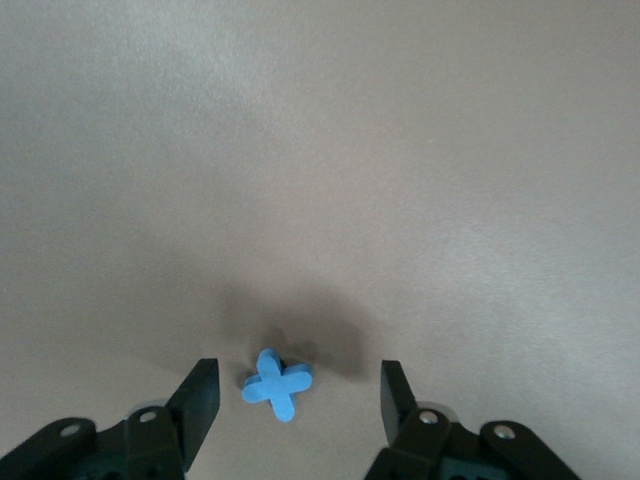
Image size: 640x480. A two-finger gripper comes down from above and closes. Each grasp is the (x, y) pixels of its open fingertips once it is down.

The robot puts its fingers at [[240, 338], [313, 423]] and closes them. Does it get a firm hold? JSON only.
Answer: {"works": true}

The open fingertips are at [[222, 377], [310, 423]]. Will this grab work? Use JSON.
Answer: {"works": true}

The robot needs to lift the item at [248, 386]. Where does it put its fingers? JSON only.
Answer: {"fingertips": [[229, 356], [325, 405]]}

